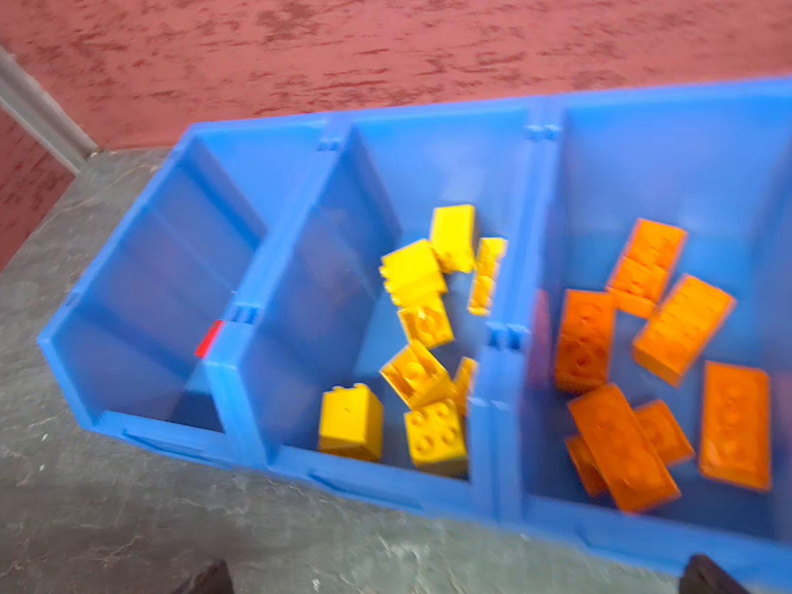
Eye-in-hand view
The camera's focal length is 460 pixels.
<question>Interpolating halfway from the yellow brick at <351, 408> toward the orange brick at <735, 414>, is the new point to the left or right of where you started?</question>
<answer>right</answer>
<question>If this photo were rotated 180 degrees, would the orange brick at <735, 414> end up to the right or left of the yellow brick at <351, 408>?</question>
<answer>left</answer>
